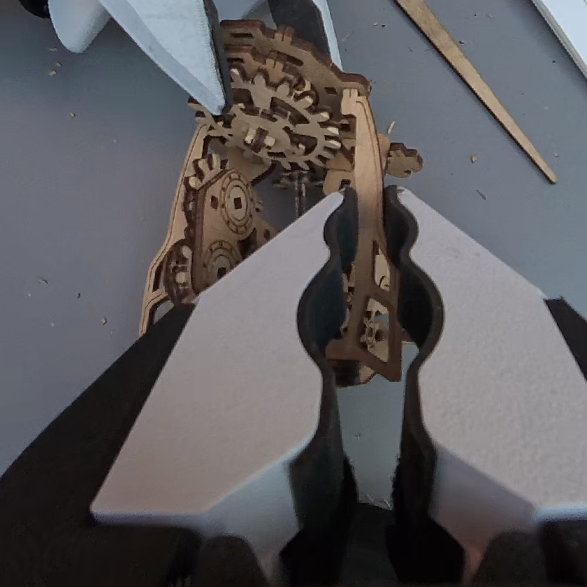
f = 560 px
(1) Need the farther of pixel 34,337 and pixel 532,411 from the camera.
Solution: Pixel 34,337
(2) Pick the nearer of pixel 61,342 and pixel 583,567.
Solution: Pixel 583,567
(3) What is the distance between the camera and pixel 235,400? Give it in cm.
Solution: 8.1 centimetres
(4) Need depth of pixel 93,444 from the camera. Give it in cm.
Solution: 7.9 centimetres
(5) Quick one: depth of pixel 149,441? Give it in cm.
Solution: 7.8 centimetres
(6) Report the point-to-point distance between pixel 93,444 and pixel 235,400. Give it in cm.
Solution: 1.8 centimetres
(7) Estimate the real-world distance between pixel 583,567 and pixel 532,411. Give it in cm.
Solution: 2.0 centimetres
